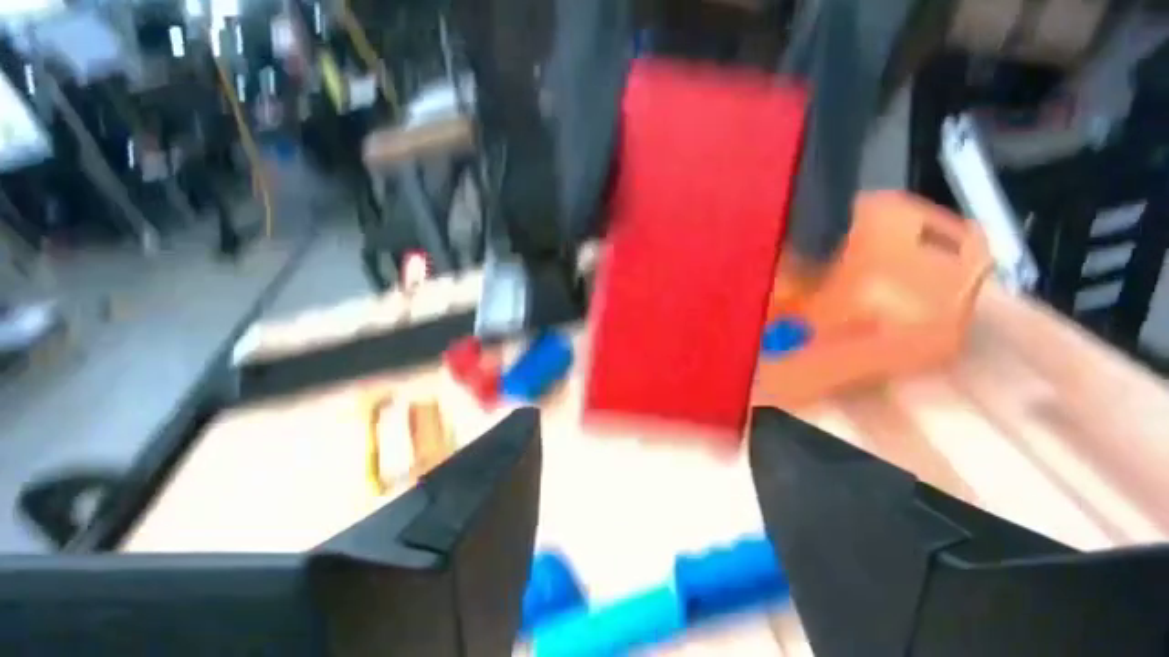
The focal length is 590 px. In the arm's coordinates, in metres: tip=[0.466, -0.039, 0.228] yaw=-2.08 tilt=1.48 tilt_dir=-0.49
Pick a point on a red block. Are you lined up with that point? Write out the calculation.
Red block: at (713, 121)
Going straight down, the gripper lands at: (644, 437)
Offset right in the picture ≈ 0.022 m
Offset up in the picture ≈ 0.011 m
Picture right, in the arm's axes = (cos(yaw), sin(yaw)) = (cos(-2.08), sin(-2.08)) = (-0.487, -0.873)
Picture up, in the arm's axes = (-sin(yaw), cos(yaw)) = (0.873, -0.487)
Move = offset right * picture right + offset up * picture up = 0.022 * (-0.487, -0.873) + 0.011 * (0.873, -0.487) = (-0.001, -0.025) m
Target = tip + move = (0.466, -0.039) + (-0.001, -0.025) = (0.465, -0.064) m
Distance to move = sqrt((-0.001)^2 + (-0.025)^2) = 0.025 m
Lined up (within 0.02 m)? 0.025 >= 0.02, so no
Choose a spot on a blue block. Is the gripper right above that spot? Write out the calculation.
Blue block: at (541, 365)
Going straight down, the gripper lands at: (644, 437)
Offset right in the picture ≈ -0.091 m
Offset up in the picture ≈ 0.350 m
Picture right, in the arm's axes = (cos(yaw), sin(yaw)) = (cos(-2.08), sin(-2.08)) = (-0.487, -0.873)
Picture up, in the arm's axes = (-sin(yaw), cos(yaw)) = (0.873, -0.487)
Move = offset right * picture right + offset up * picture up = -0.091 * (-0.487, -0.873) + 0.350 * (0.873, -0.487) = (0.350, -0.091) m
Target = tip + move = (0.466, -0.039) + (0.350, -0.091) = (0.816, -0.130) m
Distance to move = sqrt(0.350^2 + (-0.091)^2) = 0.362 m
Lined up (within 0.02 m)? 0.362 >= 0.02, so no
